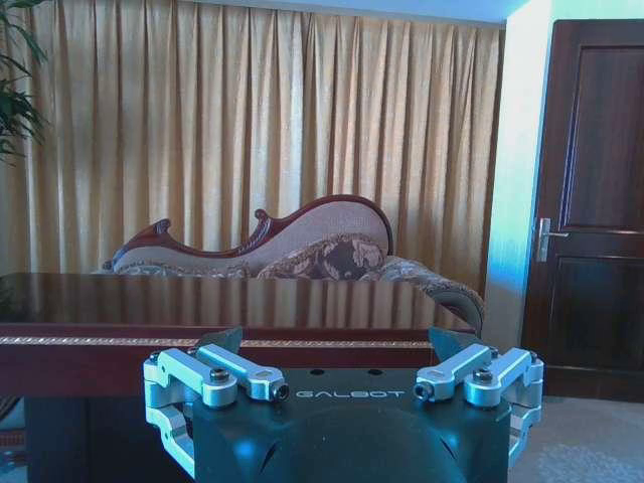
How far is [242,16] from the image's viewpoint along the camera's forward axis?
2706mm

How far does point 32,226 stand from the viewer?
2707 mm

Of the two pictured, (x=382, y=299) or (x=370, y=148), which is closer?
(x=382, y=299)

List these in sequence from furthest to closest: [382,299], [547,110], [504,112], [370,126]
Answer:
[370,126] > [504,112] > [547,110] > [382,299]

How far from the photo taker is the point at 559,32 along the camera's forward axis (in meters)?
1.998

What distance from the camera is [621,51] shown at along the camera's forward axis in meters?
1.976

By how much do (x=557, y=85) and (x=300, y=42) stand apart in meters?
1.656

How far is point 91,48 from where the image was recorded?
2.629 metres

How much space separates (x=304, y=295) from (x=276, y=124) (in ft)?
6.757

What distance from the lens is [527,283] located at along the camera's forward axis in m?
2.185

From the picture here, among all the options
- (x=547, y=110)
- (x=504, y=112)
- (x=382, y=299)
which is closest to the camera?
(x=382, y=299)

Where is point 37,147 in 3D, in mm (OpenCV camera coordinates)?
(-1916, -661, 2666)

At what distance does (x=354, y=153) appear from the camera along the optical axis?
2935mm

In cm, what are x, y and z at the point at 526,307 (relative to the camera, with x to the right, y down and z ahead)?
(117.2, 35.7, 219.1)

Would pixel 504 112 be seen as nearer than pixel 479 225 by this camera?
Yes

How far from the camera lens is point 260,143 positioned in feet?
9.206

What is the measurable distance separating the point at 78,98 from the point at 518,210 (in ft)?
9.674

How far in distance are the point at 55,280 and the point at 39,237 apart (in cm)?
207.0

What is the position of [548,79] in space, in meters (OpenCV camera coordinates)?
(1.219, -0.864, 2.054)

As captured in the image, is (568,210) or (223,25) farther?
(223,25)

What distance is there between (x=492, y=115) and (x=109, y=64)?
2.772m

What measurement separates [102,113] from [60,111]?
26.7cm

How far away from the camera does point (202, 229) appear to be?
287.8cm
